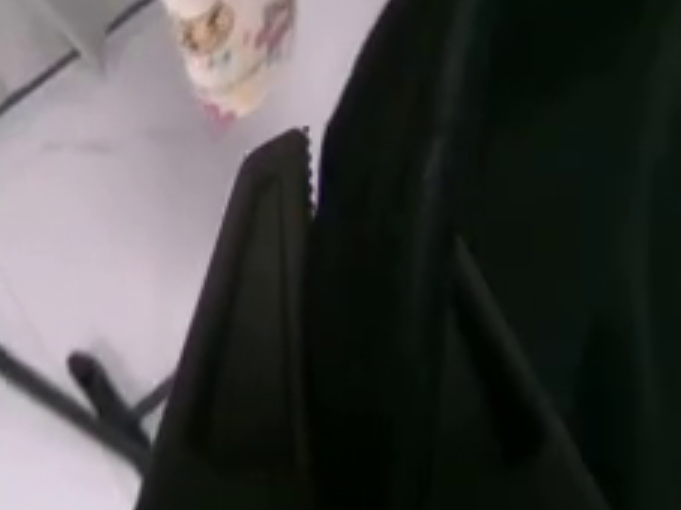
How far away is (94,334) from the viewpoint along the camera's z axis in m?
1.349

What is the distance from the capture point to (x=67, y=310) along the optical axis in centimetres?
137.7

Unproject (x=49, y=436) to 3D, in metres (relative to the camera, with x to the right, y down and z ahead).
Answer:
(-0.389, 0.242, 1.284)

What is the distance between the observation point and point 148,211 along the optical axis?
1.428 m

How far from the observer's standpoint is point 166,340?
130.7 cm

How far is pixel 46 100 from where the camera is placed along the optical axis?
1.570 m

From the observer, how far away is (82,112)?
154.2cm

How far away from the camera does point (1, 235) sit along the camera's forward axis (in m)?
1.464

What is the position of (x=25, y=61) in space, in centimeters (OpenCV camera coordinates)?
(-51.1, -31.3, 152.6)

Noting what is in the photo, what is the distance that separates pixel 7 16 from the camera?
1450 millimetres

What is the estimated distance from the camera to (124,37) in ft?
5.233
